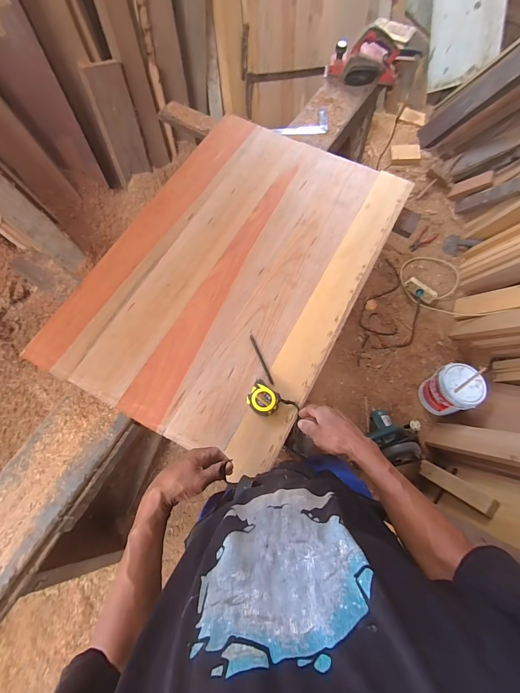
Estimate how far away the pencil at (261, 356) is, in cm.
77.5
